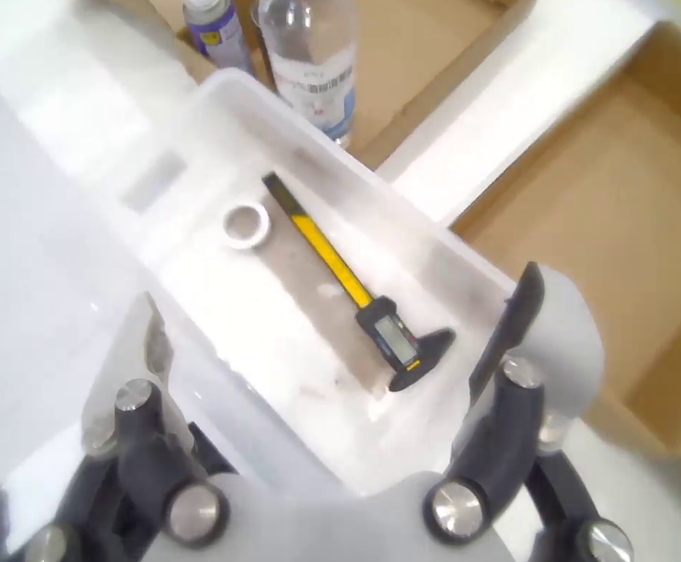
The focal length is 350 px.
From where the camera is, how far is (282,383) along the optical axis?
30.3 centimetres

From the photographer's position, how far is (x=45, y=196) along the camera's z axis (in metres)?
0.51

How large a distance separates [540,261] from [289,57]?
0.883ft

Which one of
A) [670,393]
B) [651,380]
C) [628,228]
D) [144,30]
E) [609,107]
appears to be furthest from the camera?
[144,30]

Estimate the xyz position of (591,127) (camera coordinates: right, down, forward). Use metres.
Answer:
(0.253, -0.155, 0.339)

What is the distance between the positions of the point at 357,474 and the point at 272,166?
295mm

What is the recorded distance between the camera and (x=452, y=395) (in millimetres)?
295

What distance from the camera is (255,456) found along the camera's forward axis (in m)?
0.29

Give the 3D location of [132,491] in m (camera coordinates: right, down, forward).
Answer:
(-0.040, 0.041, 0.065)

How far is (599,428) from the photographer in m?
0.27

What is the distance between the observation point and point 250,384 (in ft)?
1.00

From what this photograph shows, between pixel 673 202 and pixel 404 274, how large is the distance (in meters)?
0.27

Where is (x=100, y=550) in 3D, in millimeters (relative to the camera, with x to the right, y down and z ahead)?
(-48, 54, 65)

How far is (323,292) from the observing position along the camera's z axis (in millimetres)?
317

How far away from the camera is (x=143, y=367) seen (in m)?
0.09

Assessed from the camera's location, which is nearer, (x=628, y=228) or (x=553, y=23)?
(x=628, y=228)

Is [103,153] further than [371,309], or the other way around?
[103,153]

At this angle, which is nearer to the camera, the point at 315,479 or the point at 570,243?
the point at 315,479

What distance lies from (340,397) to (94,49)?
498mm

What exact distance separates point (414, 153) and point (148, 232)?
10.96 inches

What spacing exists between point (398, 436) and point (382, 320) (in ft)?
0.32

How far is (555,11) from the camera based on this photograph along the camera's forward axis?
37.4cm

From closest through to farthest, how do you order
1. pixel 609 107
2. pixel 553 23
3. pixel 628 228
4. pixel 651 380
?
pixel 651 380, pixel 628 228, pixel 609 107, pixel 553 23
